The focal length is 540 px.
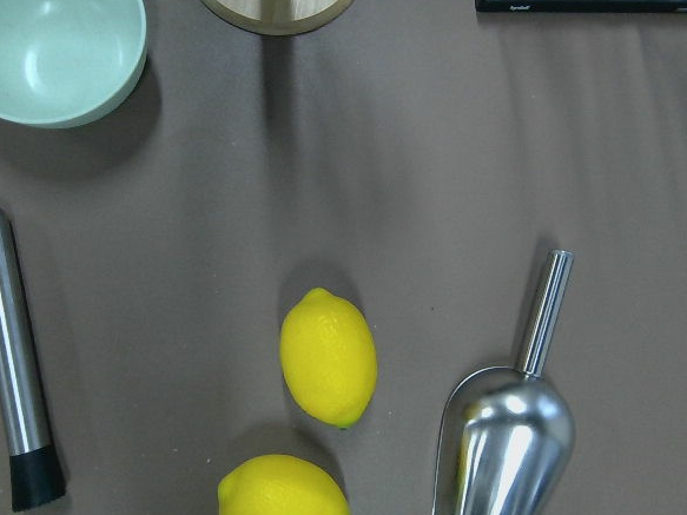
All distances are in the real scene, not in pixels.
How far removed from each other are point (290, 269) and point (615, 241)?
257mm

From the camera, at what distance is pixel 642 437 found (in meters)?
0.417

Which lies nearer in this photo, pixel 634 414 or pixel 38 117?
pixel 38 117

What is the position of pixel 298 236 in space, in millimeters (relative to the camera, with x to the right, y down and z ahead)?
(-34, -16, 412)

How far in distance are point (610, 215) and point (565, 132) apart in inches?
2.97

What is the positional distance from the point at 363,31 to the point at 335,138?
3.64 inches

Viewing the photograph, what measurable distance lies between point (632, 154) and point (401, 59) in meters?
0.203

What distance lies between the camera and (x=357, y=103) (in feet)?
1.401

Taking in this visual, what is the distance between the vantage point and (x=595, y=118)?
442 mm

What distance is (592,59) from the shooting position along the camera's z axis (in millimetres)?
448

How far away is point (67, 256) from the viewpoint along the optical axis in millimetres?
396

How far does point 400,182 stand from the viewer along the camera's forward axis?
423 millimetres

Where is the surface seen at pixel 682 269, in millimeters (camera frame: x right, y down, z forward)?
(270, 9, 434)

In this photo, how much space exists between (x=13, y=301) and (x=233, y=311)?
14.9 centimetres

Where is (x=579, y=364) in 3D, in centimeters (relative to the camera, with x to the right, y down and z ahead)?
(18.0, 8.2, 41.9)

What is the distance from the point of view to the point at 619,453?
41.5 centimetres

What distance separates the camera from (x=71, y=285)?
0.394 metres

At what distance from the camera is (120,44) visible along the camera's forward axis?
401mm

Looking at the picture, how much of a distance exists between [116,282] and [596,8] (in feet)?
1.445
